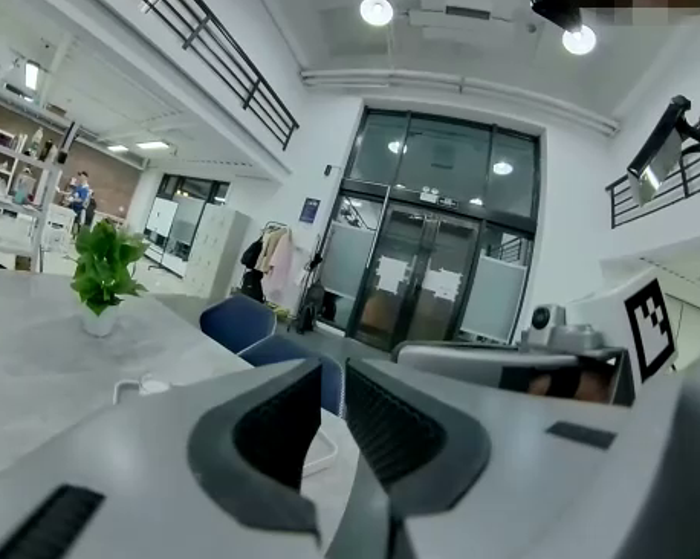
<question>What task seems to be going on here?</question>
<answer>Unclear; the gripper isn't holding anything</answer>
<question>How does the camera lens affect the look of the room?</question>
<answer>The wide-angle lens makes the room look curved and tilted.</answer>
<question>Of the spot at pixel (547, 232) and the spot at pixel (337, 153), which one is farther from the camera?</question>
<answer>the spot at pixel (337, 153)</answer>
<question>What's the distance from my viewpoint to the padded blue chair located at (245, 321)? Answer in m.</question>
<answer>approximately 1.04 meters</answer>
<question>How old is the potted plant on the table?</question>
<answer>Can't tell from the photo</answer>
